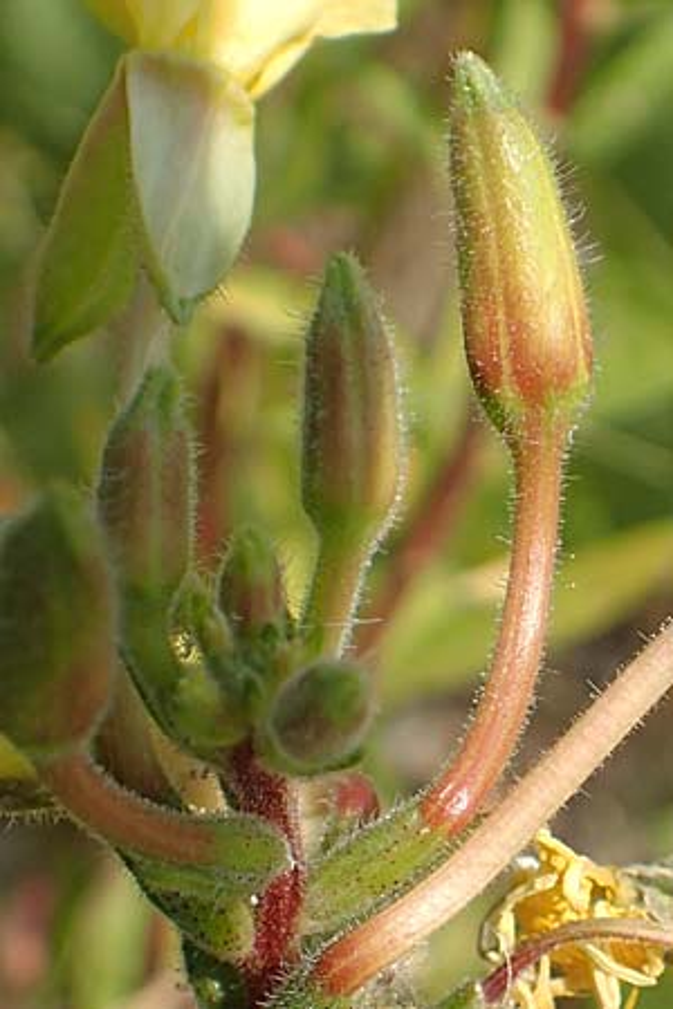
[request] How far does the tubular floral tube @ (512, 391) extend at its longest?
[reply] 3.0 cm
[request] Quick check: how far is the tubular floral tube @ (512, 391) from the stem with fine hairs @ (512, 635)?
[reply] 1.2 cm
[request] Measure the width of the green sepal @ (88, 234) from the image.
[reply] 0.4 cm
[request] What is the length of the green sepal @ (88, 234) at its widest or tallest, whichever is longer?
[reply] 1.3 cm
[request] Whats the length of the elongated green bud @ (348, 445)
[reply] 1.5 cm
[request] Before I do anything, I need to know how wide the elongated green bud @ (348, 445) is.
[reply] 0.4 cm
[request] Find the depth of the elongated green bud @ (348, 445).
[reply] 13.2 cm
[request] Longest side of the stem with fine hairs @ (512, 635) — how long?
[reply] 1.6 cm
